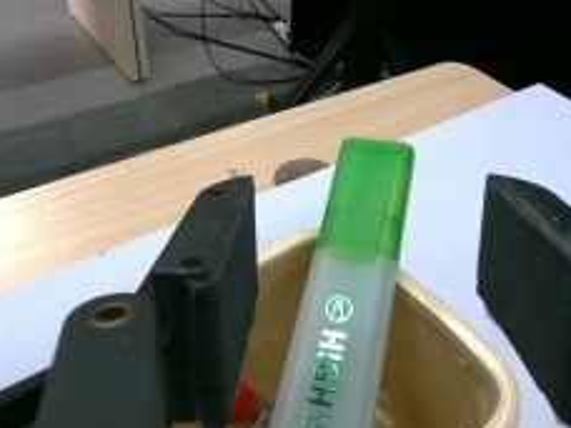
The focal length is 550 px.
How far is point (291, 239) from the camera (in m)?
0.166
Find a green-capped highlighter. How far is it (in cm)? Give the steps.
Pixel: (354, 294)
Edges: (300, 303), (388, 325)
Span in the image = √((388 - 300)² + (325 - 303)²) = 91 px
Actual span ≈ 2.1 cm
Distance = focal length × actual span / span in the image = 550 × 2.1 / 91 = 12.7 cm
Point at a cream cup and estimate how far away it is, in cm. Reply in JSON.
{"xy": [459, 379], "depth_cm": 15.2}
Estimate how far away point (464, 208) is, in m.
0.356
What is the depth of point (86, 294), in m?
0.279
